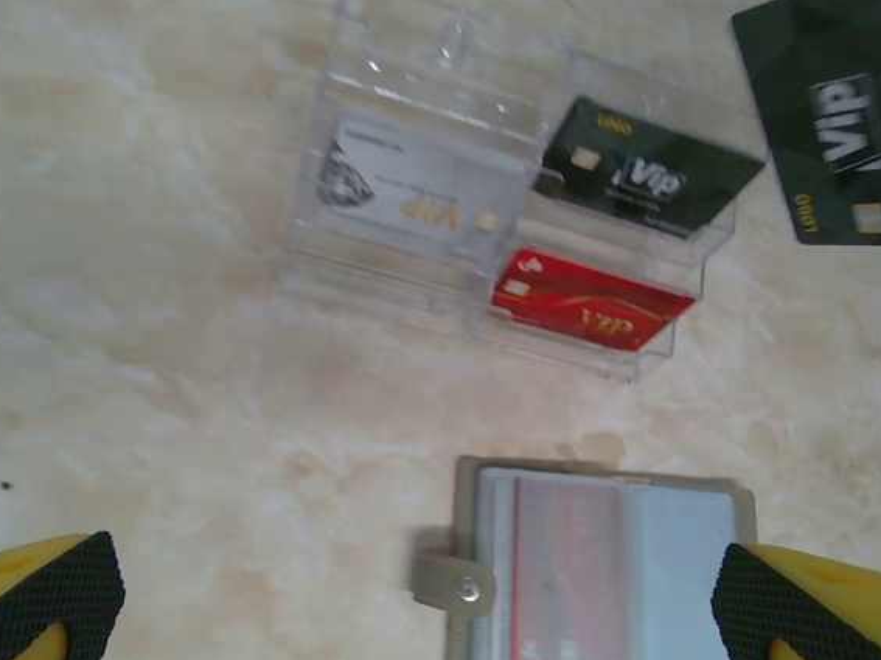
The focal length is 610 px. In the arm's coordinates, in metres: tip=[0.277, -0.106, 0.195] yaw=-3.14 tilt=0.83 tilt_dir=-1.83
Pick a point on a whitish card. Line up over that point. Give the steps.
Whitish card: pixel (415, 196)
Spot straight below the gripper: (300, 566)
Gap right in the picture ≈ 0.035 m
Gap up in the picture ≈ 0.159 m
Picture right, in the arm's axes = (cos(yaw), sin(yaw)) = (cos(-3.14), sin(-3.14)) = (-1.000, -0.002)
Picture up, in the arm's axes = (-sin(yaw), cos(yaw)) = (0.002, -1.000)
Move = gap right × picture right + gap up × picture up = 0.035 × (-1.000, -0.002) + 0.159 × (0.002, -1.000) = (-0.035, -0.159) m
Target = tip + move = (0.277, -0.106) + (-0.035, -0.159) = (0.242, -0.265) m
Distance to move = √((-0.035)² + (-0.159)²) = 0.163 m
Lined up before the move (within 0.02 m)? 0.163 ≥ 0.02, so no
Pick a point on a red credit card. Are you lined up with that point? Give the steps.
Red credit card: pixel (572, 578)
Spot straight below the gripper: (300, 566)
Gap right in the picture ≈ 0.122 m
Gap up in the picture ≈ -0.004 m
Picture right, in the arm's axes = (cos(yaw), sin(yaw)) = (cos(-3.14), sin(-3.14)) = (-1.000, -0.002)
Picture up, in the arm's axes = (-sin(yaw), cos(yaw)) = (0.002, -1.000)
Move = gap right × picture right + gap up × picture up = 0.122 × (-1.000, -0.002) + (-0.004) × (0.002, -1.000) = (-0.122, 0.004) m
Target = tip + move = (0.277, -0.106) + (-0.122, 0.004) = (0.155, -0.102) m
Distance to move = √((-0.122)² + 0.004²) = 0.122 m
Lined up (within 0.02 m)? 0.122 ≥ 0.02, so no
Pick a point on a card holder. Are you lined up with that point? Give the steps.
Card holder: pixel (602, 583)
Spot straight below the gripper: (300, 566)
Gap right in the picture ≈ 0.137 m
Gap up in the picture ≈ -0.006 m
Picture right, in the arm's axes = (cos(yaw), sin(yaw)) = (cos(-3.14), sin(-3.14)) = (-1.000, -0.002)
Picture up, in the arm's axes = (-sin(yaw), cos(yaw)) = (0.002, -1.000)
Move = gap right × picture right + gap up × picture up = 0.137 × (-1.000, -0.002) + (-0.006) × (0.002, -1.000) = (-0.137, 0.006) m
Target = tip + move = (0.277, -0.106) + (-0.137, 0.006) = (0.140, -0.100) m
Distance to move = √((-0.137)² + 0.006²) = 0.137 m
Lined up (within 0.02 m)? 0.137 ≥ 0.02, so no
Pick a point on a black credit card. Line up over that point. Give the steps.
Black credit card: pixel (844, 109)
Spot straight below the gripper: (300, 566)
Gap right in the picture ≈ 0.134 m
Gap up in the picture ≈ 0.130 m
Picture right, in the arm's axes = (cos(yaw), sin(yaw)) = (cos(-3.14), sin(-3.14)) = (-1.000, -0.002)
Picture up, in the arm's axes = (-sin(yaw), cos(yaw)) = (0.002, -1.000)
Move = gap right × picture right + gap up × picture up = 0.134 × (-1.000, -0.002) + 0.130 × (0.002, -1.000) = (-0.134, -0.130) m
Target = tip + move = (0.277, -0.106) + (-0.134, -0.130) = (0.143, -0.236) m
Distance to move = √((-0.134)² + (-0.130)²) = 0.187 m
Lined up before the move (within 0.02 m)? 0.187 ≥ 0.02, so no
